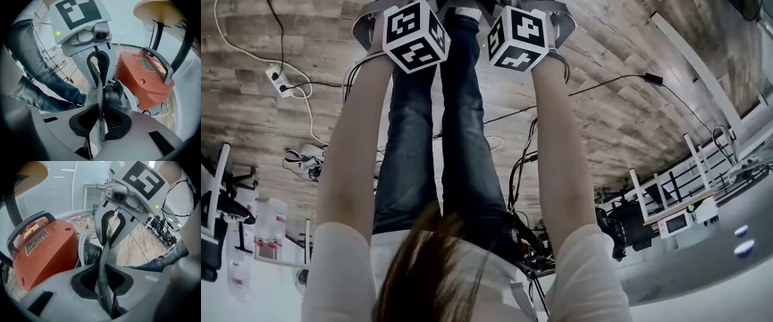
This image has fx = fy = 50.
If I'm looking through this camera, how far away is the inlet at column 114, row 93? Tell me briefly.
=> Maybe 113 mm.
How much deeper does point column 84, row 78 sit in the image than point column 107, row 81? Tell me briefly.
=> It's 554 mm deeper.
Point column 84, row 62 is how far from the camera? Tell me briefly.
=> Maybe 89 mm.
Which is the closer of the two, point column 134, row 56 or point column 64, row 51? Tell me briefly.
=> The closer one is point column 64, row 51.
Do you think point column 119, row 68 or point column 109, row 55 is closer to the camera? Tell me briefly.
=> Point column 109, row 55 sits closer.
